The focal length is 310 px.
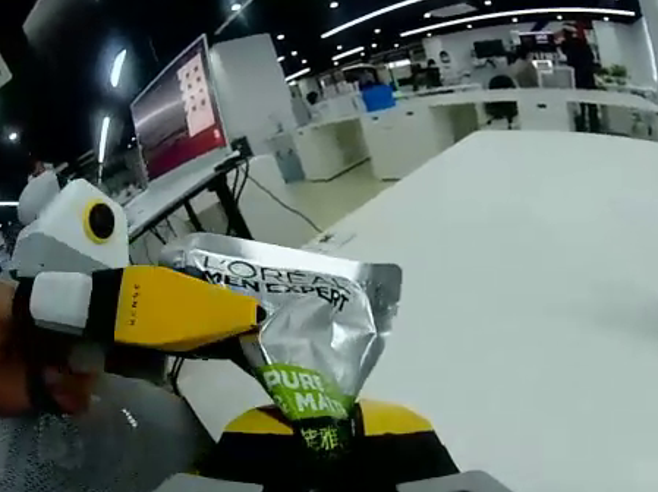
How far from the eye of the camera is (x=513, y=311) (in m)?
0.255

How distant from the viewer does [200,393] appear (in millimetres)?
284

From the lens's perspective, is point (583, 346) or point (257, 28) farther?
point (257, 28)

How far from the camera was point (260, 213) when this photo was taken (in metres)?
2.004

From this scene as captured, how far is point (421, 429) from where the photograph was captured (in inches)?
3.13

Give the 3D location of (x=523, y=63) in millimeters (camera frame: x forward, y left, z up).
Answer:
(2739, -2355, 2276)

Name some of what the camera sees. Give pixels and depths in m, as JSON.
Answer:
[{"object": "silver sachet", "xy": [296, 317], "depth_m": 0.103}, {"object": "white table", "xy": [560, 302], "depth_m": 0.237}]

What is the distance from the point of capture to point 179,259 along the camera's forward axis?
0.347ft

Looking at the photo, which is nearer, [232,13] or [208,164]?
[208,164]

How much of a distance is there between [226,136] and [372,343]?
0.469m

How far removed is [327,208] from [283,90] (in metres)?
2.612

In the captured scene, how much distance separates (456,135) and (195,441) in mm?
3078

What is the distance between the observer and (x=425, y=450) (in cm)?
6.9

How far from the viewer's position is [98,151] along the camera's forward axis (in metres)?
3.737

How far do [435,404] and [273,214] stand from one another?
195.7cm

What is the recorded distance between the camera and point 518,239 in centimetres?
35.0

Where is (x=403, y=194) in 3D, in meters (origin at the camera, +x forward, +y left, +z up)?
(0.613, -0.151, 0.107)

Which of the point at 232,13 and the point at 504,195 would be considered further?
the point at 232,13
